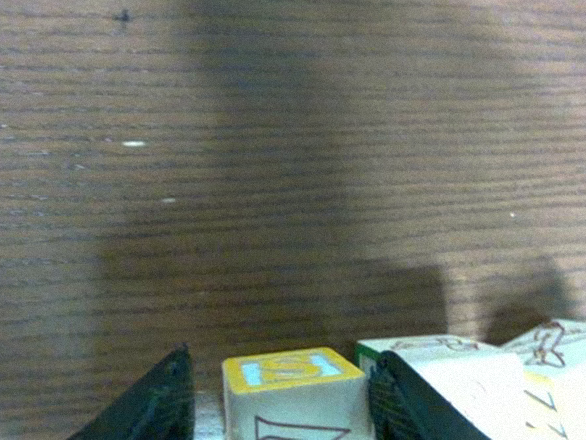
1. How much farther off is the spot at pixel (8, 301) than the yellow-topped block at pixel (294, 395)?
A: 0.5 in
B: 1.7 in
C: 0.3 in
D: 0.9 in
D
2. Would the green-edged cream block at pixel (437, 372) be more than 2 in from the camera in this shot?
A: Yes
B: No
A
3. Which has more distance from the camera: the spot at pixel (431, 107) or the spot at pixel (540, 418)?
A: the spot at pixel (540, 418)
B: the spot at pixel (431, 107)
B
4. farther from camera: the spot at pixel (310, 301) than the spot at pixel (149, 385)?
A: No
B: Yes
B
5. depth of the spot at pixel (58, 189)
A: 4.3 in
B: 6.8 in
A
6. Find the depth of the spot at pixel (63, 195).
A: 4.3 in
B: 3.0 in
A
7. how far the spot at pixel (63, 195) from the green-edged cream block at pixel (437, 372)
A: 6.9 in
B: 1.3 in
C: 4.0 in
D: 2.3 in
C
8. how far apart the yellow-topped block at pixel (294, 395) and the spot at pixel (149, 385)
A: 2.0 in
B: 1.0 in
B
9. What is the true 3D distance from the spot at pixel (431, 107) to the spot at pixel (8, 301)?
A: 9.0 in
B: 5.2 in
B
